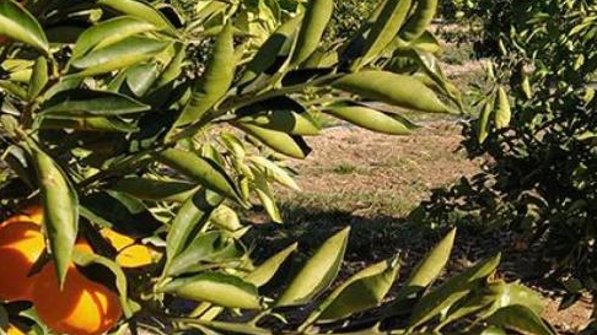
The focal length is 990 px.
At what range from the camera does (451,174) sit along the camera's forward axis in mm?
8586

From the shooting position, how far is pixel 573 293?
333 cm

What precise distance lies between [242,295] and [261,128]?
0.57 feet

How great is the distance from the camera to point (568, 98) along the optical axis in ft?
12.5

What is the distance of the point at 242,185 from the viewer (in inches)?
87.9

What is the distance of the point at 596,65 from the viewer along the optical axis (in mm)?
3712

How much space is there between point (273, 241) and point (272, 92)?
529 cm

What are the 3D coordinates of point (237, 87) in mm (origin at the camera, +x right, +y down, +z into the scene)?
(-48, -63, 803)

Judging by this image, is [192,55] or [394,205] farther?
[394,205]

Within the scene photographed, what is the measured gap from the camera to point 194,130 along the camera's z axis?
31.5 inches

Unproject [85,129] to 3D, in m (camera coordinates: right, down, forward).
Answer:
(-0.18, -0.03, 0.85)

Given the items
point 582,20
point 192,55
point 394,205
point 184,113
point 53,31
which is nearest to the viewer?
point 184,113

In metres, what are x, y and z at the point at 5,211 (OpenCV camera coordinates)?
(-0.26, 0.04, 0.92)

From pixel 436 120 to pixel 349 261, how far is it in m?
6.87

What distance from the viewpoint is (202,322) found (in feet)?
2.66

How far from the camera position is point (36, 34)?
0.73 m

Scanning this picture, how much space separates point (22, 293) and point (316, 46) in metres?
0.33

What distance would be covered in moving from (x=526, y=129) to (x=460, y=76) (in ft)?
41.9

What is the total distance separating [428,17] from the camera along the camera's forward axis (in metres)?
0.77

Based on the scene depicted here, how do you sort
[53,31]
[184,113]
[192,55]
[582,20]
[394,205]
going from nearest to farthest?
[184,113]
[53,31]
[192,55]
[582,20]
[394,205]

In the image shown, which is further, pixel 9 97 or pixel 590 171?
pixel 590 171

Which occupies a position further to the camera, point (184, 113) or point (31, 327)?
point (31, 327)

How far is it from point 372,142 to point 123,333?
7.81 meters
